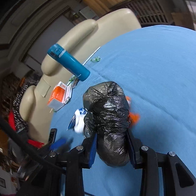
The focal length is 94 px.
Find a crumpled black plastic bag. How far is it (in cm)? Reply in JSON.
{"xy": [107, 113], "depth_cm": 10.4}
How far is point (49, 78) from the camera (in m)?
0.56
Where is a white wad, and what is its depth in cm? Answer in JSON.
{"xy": [79, 120], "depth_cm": 23.0}
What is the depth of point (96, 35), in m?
0.52
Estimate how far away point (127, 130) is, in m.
0.10
